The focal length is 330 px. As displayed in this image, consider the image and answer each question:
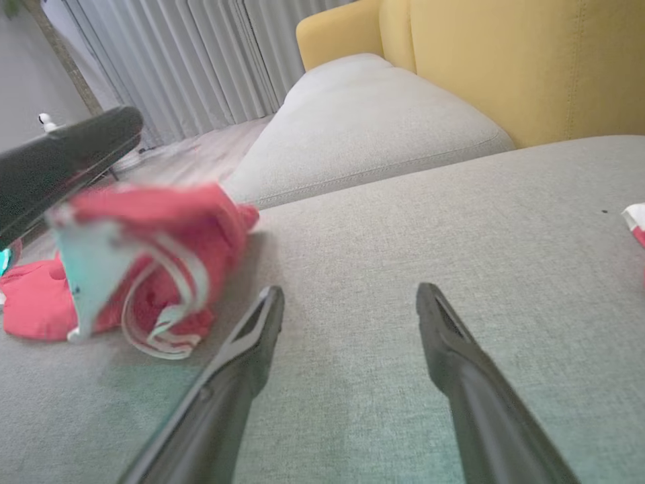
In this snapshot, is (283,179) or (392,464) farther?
(283,179)

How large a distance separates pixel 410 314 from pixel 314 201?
0.24m

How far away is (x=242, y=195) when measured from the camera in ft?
2.02

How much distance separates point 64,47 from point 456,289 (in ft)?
12.27

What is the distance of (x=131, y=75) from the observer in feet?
11.21

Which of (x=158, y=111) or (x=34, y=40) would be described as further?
(x=158, y=111)

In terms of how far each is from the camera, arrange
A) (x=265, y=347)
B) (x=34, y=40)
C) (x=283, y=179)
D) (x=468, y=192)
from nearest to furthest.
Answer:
(x=265, y=347) < (x=468, y=192) < (x=283, y=179) < (x=34, y=40)

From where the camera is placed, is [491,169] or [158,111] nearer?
[491,169]

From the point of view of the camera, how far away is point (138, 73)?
11.182 ft

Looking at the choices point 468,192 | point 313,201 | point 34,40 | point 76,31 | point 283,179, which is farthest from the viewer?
point 76,31

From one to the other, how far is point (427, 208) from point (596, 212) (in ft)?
0.42

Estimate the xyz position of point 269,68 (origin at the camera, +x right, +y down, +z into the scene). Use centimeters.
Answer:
(-49.6, -162.9, 328.7)

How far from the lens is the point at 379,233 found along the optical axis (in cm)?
28.1

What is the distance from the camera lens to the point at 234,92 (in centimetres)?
342.3

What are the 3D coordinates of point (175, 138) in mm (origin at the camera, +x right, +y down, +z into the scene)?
(-1549, -1082, 3698)

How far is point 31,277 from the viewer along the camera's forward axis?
0.42 metres

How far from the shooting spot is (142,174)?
2.76 meters

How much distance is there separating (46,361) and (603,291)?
1.319ft

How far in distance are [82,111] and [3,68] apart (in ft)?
1.97

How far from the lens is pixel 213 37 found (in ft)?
10.49

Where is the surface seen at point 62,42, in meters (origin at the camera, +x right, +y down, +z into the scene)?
(-2.031, -1.556, 2.757)

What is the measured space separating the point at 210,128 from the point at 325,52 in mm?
1668

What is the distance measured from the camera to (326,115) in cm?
83.1
